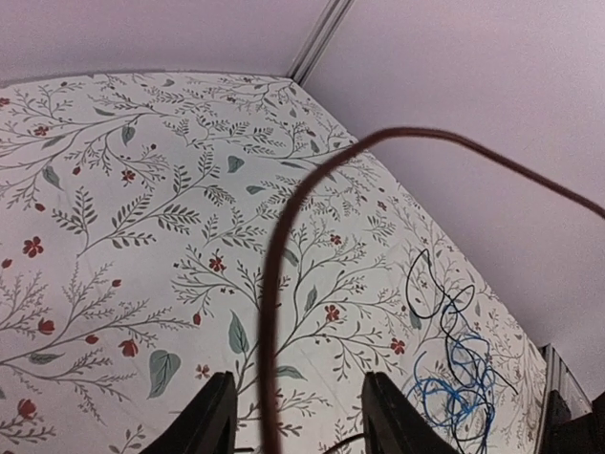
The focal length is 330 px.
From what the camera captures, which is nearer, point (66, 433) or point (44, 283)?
point (66, 433)

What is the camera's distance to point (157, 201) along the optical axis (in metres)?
0.257

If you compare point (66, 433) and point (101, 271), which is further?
point (101, 271)

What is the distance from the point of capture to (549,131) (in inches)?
15.21

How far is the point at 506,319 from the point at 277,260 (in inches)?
15.03

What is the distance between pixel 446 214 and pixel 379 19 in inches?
14.76

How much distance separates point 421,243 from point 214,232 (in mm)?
284

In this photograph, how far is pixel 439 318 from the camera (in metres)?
0.343

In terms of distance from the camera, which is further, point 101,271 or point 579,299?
point 579,299

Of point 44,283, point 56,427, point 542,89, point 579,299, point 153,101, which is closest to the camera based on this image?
point 56,427

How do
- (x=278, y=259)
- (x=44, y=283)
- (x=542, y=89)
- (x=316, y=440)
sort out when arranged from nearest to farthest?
1. (x=44, y=283)
2. (x=316, y=440)
3. (x=278, y=259)
4. (x=542, y=89)

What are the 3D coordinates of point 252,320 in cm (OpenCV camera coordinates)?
(-3.7, 6.9, 23.3)

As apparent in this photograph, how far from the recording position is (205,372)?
7.46 inches

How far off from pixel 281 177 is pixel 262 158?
3.3 cm

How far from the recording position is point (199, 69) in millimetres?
468

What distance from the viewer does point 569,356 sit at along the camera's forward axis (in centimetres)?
43.7

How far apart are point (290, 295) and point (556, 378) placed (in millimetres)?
506

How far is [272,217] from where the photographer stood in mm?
315

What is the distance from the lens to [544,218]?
1.396 ft

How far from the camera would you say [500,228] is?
479 mm

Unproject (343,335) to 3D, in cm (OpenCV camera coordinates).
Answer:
(3.5, 9.2, 26.4)

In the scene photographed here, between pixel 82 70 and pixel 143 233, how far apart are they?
28.4cm

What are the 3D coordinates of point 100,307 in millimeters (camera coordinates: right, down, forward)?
(-130, 53, 179)
